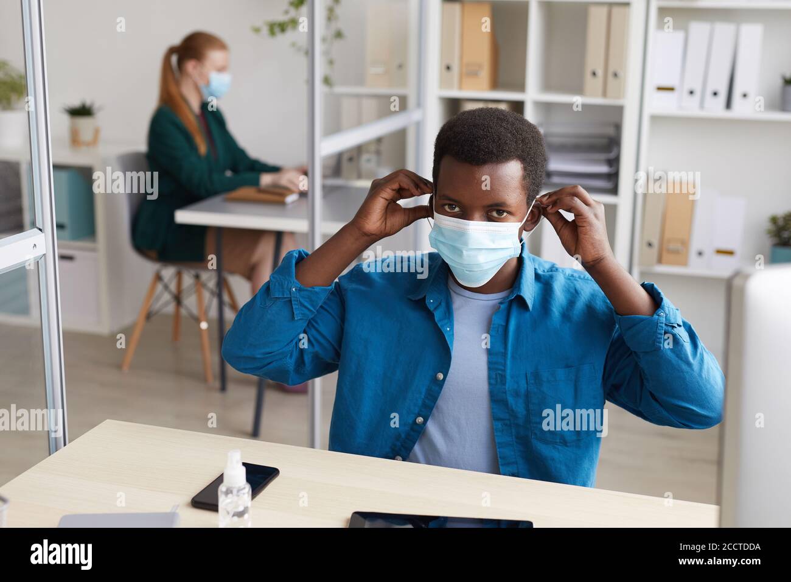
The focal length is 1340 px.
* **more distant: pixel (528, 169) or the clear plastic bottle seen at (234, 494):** pixel (528, 169)
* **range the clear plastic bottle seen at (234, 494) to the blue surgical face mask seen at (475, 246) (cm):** 50
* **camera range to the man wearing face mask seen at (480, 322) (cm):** 196
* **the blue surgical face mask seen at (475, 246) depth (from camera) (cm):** 190
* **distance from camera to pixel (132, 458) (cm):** 184
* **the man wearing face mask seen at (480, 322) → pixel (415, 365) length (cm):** 11
